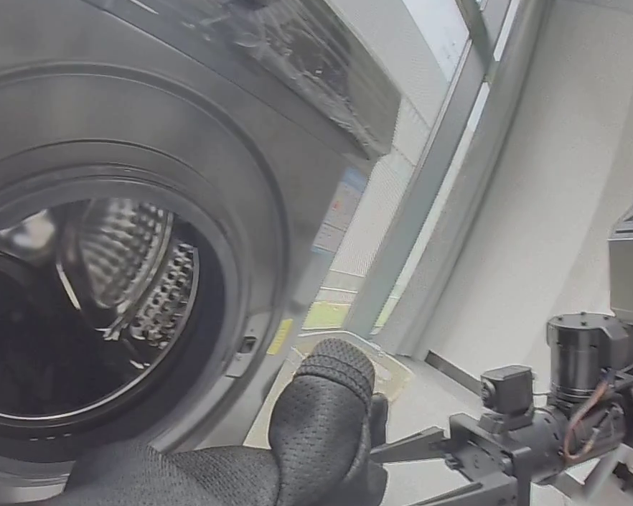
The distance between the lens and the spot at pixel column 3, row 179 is 17.7 centimetres.
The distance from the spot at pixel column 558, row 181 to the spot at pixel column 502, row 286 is 71.8 centimetres.
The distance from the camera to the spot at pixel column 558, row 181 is 207.5 centimetres.
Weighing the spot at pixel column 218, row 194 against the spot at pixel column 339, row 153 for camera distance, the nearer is the spot at pixel column 218, row 194.
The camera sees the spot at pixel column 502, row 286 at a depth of 222.1 centimetres.
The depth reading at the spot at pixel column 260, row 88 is 29.3 centimetres.
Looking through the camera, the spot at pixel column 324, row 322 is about 206.9 centimetres away.
